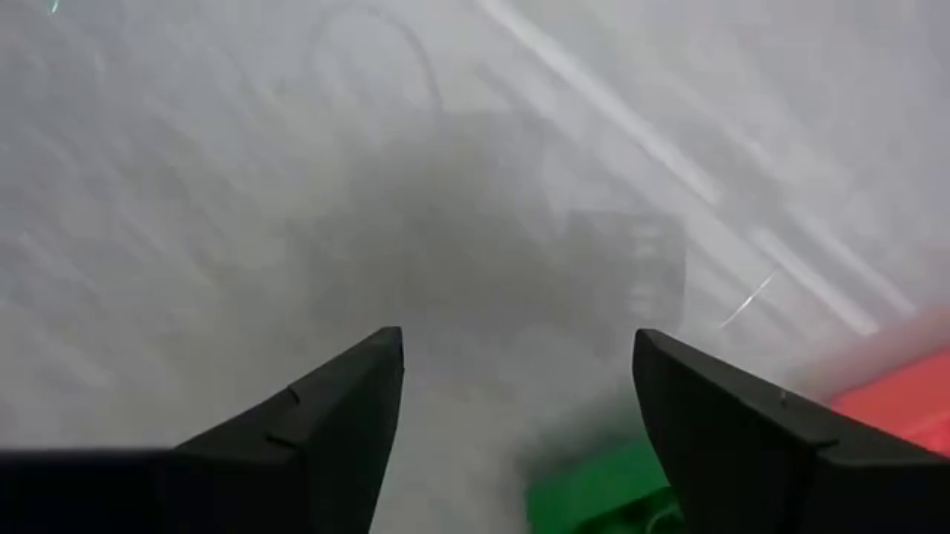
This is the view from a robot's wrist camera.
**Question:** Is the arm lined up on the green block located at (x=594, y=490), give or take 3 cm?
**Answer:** nope

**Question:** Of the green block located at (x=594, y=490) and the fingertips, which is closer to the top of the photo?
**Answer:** the fingertips

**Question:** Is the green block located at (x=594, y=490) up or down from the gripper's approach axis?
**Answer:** down

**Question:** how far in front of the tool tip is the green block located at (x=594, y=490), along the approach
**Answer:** 0.2 in

